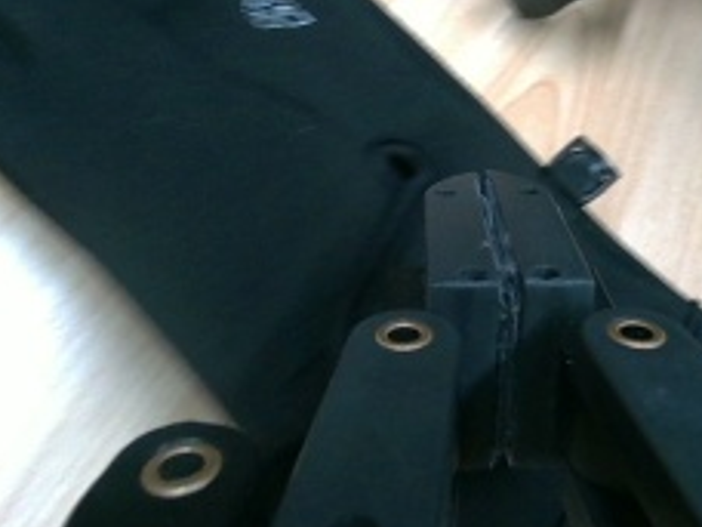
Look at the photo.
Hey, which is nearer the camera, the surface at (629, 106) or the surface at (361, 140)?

the surface at (361, 140)

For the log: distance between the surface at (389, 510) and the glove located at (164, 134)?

11.9 cm

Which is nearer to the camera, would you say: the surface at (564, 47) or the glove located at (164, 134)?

the glove located at (164, 134)

